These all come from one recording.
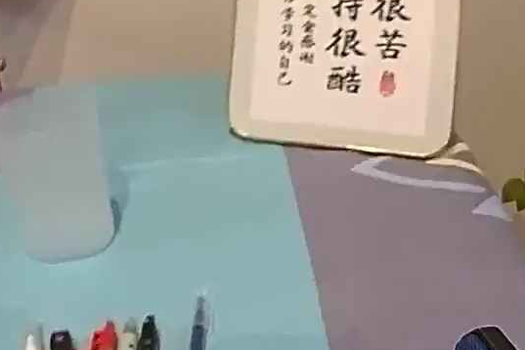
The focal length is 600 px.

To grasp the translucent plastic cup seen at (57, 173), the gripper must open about 0.07 m.
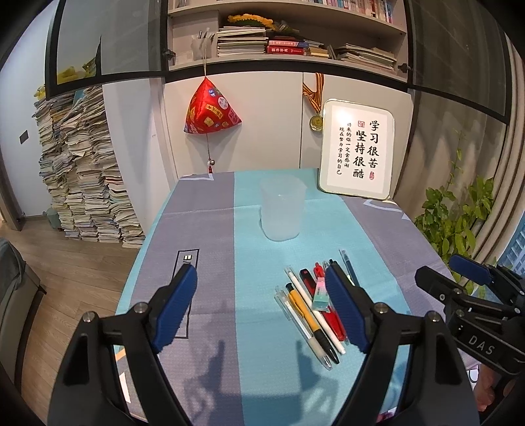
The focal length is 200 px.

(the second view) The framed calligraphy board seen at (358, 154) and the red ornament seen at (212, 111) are 0.43 m apart.
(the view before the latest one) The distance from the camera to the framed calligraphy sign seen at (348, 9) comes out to 0.48 m.
